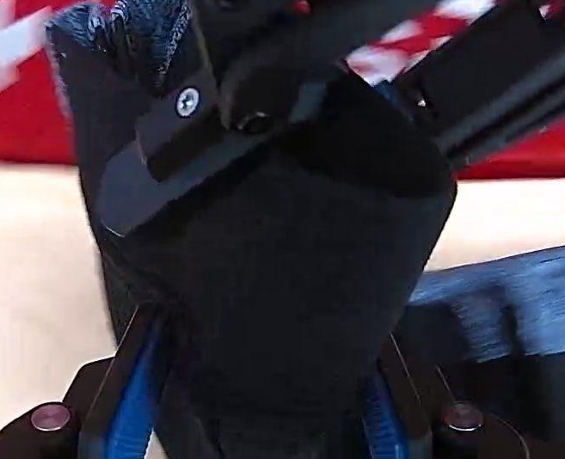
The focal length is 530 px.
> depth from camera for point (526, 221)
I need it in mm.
Its depth is about 364 millimetres.
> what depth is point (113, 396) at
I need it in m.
It's 0.088 metres away.
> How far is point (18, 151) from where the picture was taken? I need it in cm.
Approximately 36.8 centimetres.
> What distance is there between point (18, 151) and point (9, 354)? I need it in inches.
It's about 6.2 inches.
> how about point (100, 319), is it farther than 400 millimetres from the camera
No.
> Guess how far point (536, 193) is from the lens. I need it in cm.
It's roughly 37.2 centimetres from the lens.
